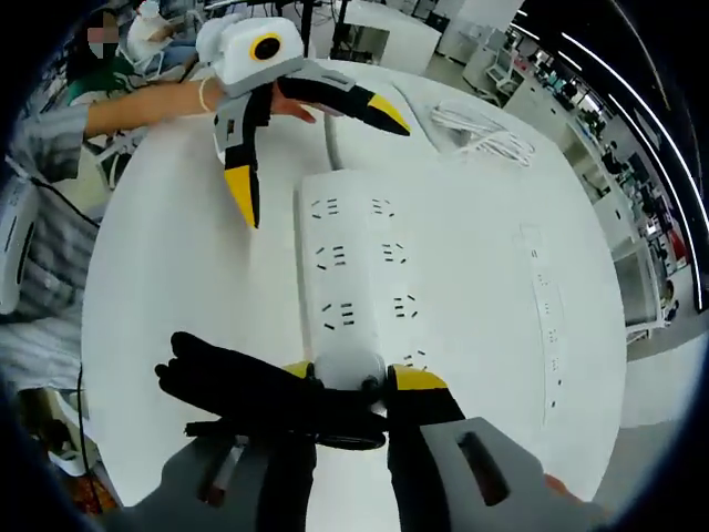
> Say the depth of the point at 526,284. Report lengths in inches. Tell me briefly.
Maybe 9.9 inches.
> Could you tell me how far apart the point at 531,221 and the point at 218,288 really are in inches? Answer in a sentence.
My estimate is 17.2 inches.
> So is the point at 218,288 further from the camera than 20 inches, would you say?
No
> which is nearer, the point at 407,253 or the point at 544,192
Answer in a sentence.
Pretty sure it's the point at 407,253.
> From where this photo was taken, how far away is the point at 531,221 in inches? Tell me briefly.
Estimated at 11.8 inches.
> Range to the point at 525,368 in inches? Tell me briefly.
Estimated at 8.2 inches.
